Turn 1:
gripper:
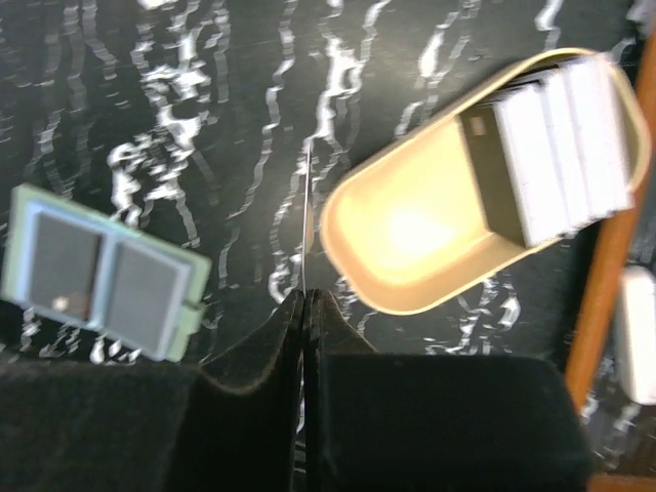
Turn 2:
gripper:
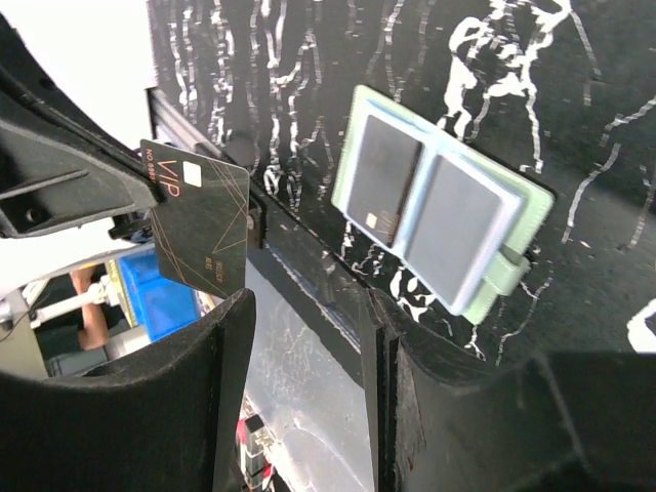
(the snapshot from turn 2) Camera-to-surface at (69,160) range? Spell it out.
nineteen centimetres
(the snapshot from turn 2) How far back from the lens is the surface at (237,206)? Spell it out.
eighteen centimetres
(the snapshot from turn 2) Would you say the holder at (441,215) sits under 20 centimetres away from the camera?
no
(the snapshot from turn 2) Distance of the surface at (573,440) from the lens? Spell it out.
three centimetres
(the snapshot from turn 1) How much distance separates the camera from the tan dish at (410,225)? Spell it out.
twenty-nine centimetres
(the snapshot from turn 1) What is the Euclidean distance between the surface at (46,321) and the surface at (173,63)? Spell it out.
twenty-five centimetres
